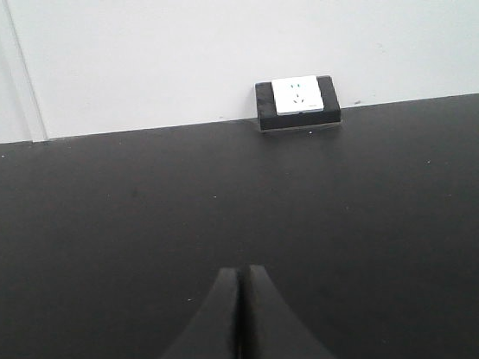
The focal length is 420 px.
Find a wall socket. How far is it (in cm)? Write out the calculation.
Position in the image: (297, 95)
Edge pixels: (274, 98), (320, 92)
Size in pixels = √((320 − 274)² + (98 − 92)²) = 46 px
Actual size ≈ 8.8 cm
Distance = focal length × actual size ÷ size in pixels = 420 × 8.8 ÷ 46 = 80.3 cm
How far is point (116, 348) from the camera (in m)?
0.33
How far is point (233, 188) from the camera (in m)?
0.57
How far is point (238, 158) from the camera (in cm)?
66.8
